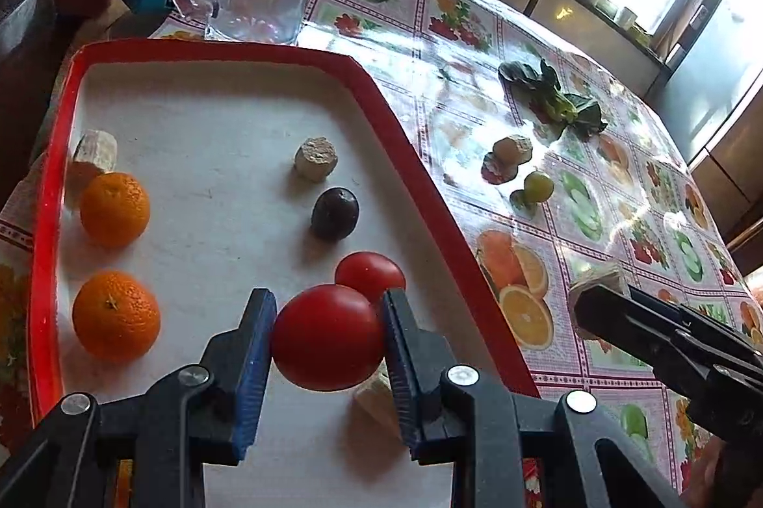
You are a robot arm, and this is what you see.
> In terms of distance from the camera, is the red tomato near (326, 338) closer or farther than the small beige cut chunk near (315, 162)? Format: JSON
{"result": "closer"}
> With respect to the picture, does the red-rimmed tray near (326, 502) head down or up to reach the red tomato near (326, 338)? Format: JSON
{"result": "up"}
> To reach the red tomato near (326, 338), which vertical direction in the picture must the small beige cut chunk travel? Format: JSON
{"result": "down"}
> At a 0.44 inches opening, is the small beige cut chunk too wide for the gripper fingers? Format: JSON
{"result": true}
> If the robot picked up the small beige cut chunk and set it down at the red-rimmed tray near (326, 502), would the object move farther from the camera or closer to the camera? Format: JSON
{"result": "closer"}
